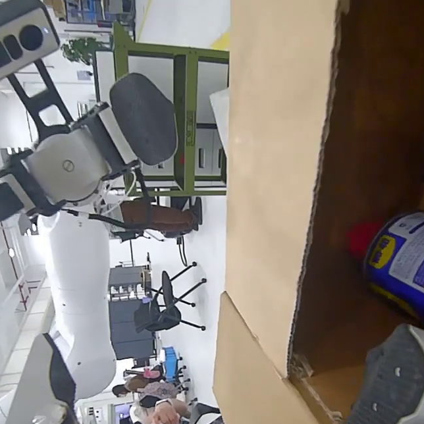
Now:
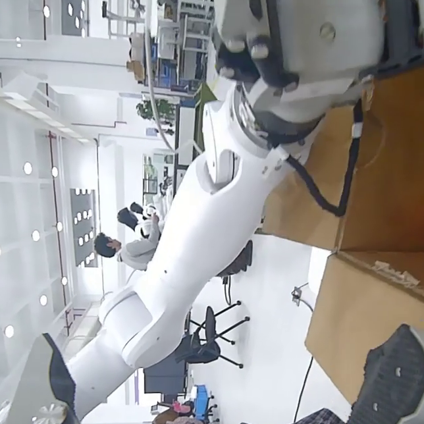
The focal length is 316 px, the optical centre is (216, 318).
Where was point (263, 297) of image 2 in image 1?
[216, 257]
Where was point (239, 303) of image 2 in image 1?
[195, 264]
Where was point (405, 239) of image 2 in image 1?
[319, 257]
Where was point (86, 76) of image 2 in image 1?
out of view
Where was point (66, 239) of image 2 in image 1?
hidden
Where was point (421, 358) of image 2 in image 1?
on the gripper
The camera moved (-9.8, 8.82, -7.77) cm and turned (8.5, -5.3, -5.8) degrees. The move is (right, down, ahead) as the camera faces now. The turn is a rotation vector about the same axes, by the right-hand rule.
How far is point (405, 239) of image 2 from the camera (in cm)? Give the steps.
Same point in image 1: (319, 257)
Lens distortion: too large to triangulate
Depth ~ 34.8 cm
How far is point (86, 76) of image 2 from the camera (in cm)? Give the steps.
Same point in image 1: out of view, so can't triangulate
Depth ~ 507.8 cm
